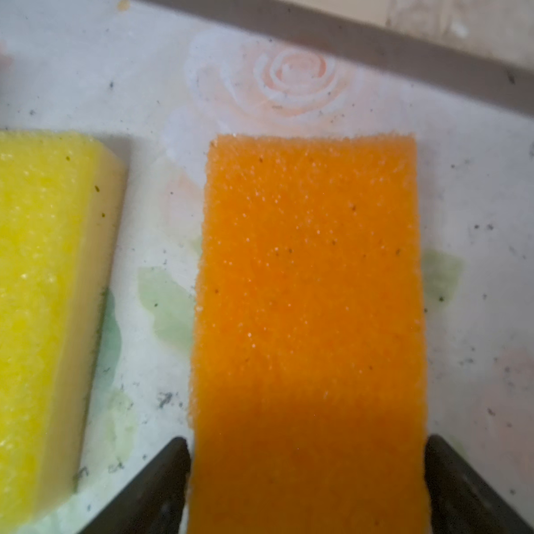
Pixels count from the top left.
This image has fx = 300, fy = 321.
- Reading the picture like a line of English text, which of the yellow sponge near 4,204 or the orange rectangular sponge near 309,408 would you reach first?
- the yellow sponge
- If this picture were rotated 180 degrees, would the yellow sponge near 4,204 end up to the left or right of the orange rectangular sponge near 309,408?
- right
